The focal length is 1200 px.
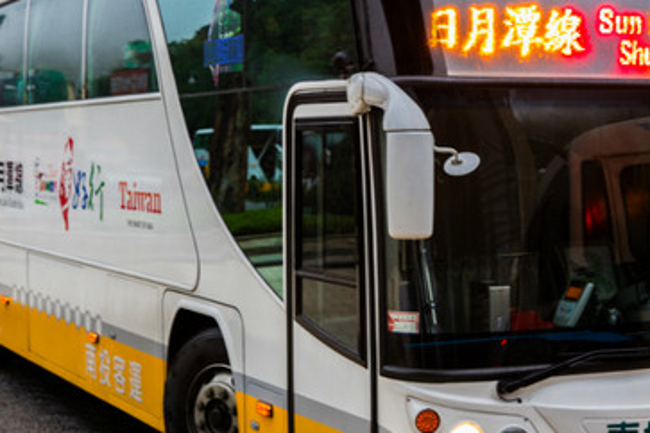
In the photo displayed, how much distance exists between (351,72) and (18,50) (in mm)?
5771

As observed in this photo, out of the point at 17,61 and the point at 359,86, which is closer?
the point at 359,86

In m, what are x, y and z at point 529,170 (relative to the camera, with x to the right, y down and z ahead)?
(0.86, -0.19, 5.02)

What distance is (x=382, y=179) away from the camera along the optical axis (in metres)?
5.05

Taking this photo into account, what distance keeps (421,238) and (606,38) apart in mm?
1313

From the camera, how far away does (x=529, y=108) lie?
502 centimetres

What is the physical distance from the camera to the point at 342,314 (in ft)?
17.7

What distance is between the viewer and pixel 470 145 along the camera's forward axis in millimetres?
4956

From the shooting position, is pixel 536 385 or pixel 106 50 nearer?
pixel 536 385

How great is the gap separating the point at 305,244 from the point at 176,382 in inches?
73.9

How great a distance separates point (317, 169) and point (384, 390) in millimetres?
1143

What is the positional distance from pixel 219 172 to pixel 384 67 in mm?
1863

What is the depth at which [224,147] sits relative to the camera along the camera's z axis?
659 cm

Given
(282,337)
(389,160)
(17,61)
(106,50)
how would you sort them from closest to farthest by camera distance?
(389,160)
(282,337)
(106,50)
(17,61)

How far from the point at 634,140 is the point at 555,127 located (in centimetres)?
40

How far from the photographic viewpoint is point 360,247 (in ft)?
17.0

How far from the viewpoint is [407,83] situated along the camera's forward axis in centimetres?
492

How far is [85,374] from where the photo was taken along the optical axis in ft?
29.1

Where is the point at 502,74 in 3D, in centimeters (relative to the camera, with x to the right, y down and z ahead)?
(75, -60, 501)

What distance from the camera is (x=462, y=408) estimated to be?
16.0 ft

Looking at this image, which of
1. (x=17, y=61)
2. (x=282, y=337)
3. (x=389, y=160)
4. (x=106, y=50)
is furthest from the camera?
(x=17, y=61)

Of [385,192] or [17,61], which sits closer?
[385,192]

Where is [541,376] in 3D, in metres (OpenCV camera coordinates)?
(0.89, 0.65, 4.88)
